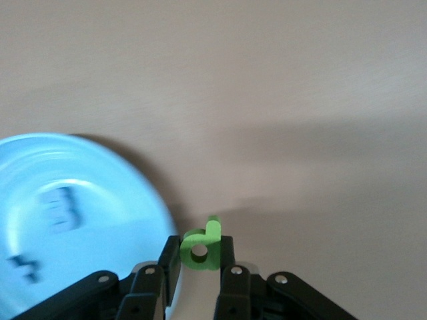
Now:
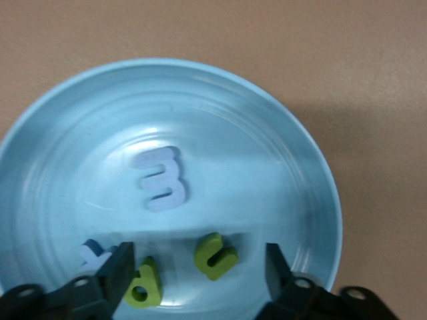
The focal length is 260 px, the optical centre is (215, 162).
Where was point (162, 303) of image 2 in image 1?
hidden
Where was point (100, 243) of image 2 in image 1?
[23, 258]
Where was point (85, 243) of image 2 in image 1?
[10, 259]
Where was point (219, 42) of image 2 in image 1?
[95, 111]
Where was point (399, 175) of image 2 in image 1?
[242, 202]
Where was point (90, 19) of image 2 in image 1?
[9, 101]
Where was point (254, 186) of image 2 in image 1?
[127, 214]
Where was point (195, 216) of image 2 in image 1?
[88, 237]
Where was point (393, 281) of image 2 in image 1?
hidden
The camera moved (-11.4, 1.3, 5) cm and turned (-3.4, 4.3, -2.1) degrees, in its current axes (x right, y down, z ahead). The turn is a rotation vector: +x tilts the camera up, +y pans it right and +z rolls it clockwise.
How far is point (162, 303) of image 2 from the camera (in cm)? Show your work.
Same point in image 1: hidden, so can't triangulate
Depth ≈ 17.5 cm
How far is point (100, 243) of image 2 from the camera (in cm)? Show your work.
Same point in image 1: (23, 258)
Lens distortion: small
With the camera's turn undone = (23, 258) rotated by (3.4, -4.3, 2.1) degrees = (-8, 238)
Disparity in x = -8 - 100 = -108 px
Pixels from centre = -8 - 215 = -223 px
Depth = (focal length × move right - pixels from centre × move ahead) / disparity = (260 × (-11.4) - (-223) × 5) / (-108) = (-2964 - (-1115)) / (-108) = -1849 / (-108) = 17.1 cm
